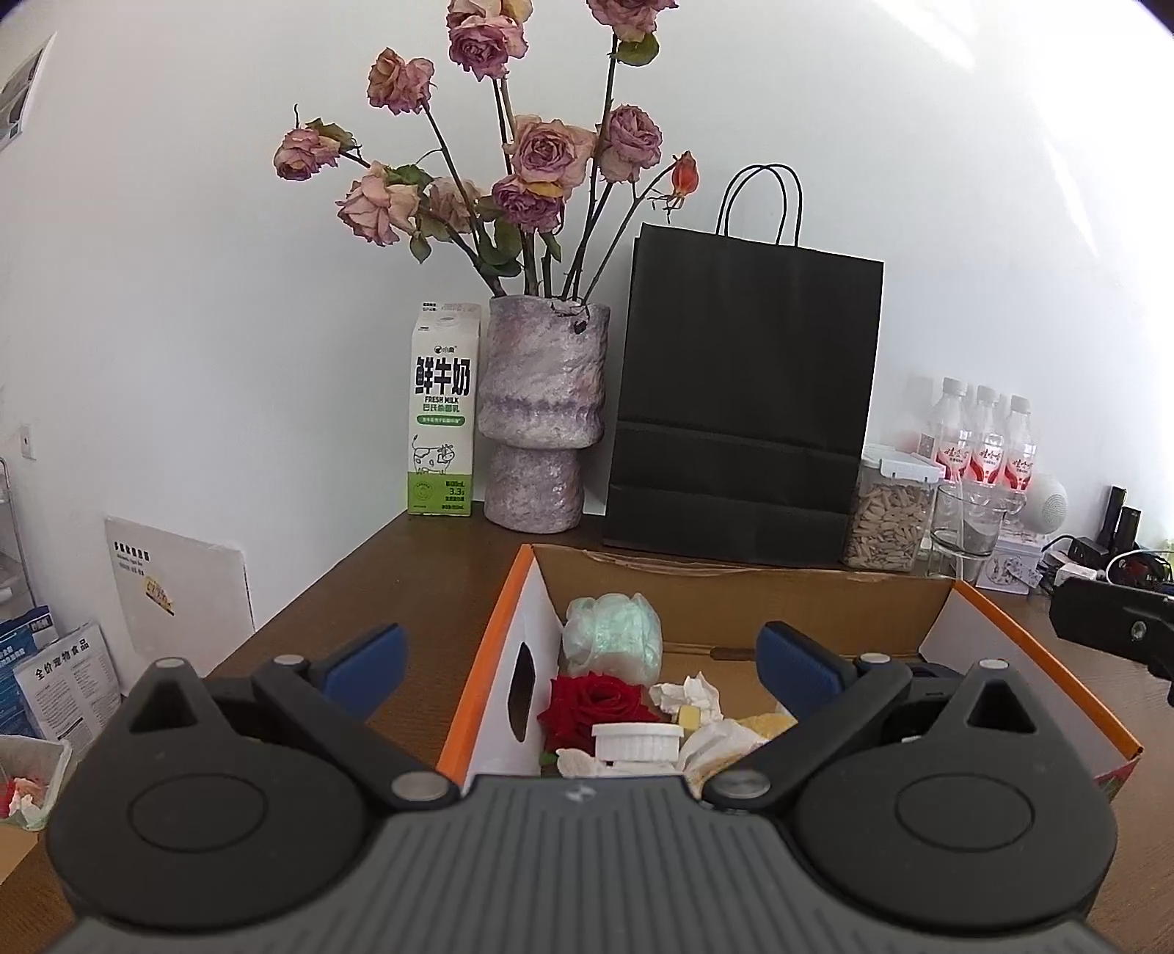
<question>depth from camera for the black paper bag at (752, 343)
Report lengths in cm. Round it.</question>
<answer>50 centimeters.</answer>
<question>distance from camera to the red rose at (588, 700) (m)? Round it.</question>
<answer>0.26 meters.</answer>
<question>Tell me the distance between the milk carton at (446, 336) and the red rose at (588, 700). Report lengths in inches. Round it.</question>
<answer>16 inches.</answer>
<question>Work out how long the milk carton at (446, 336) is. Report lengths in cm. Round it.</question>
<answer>23 centimeters.</answer>
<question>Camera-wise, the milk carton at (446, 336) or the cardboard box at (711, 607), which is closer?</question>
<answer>The cardboard box.</answer>
